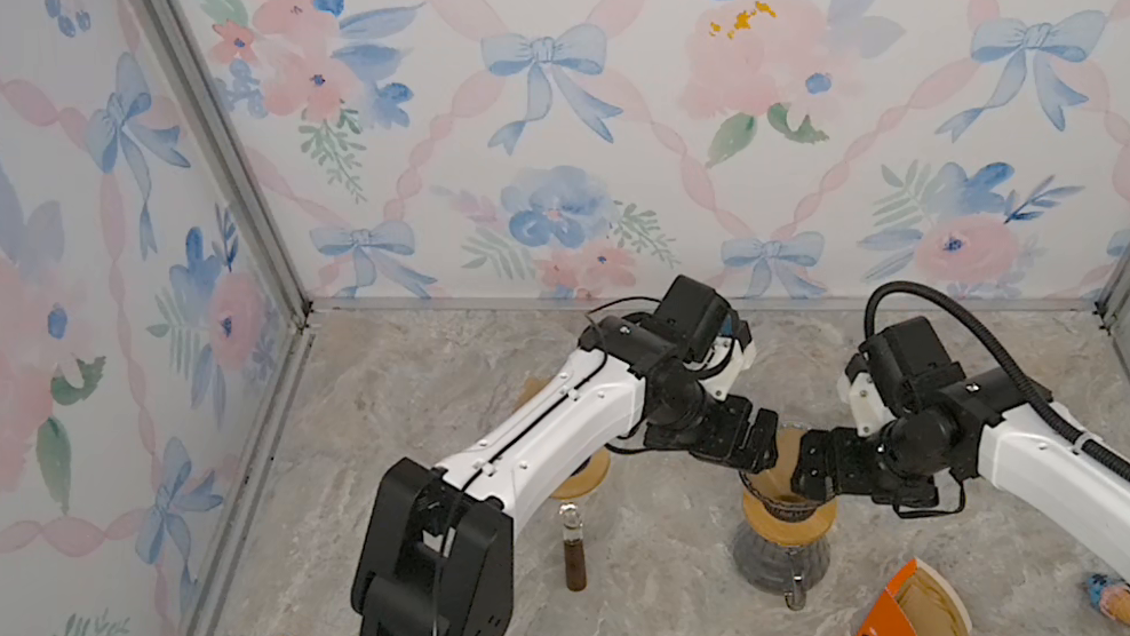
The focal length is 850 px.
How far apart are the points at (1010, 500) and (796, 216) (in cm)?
65.5
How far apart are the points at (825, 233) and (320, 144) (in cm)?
68.1
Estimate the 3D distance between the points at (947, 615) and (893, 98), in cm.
61.3
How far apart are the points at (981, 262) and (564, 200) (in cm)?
61.0
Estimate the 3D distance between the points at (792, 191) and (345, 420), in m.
0.663
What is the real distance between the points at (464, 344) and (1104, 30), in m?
0.883
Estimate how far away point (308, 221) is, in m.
1.169
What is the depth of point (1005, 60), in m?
1.006
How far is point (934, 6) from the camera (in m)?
0.952
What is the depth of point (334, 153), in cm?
109.7
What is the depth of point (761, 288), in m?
1.279
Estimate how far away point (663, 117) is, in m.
1.064
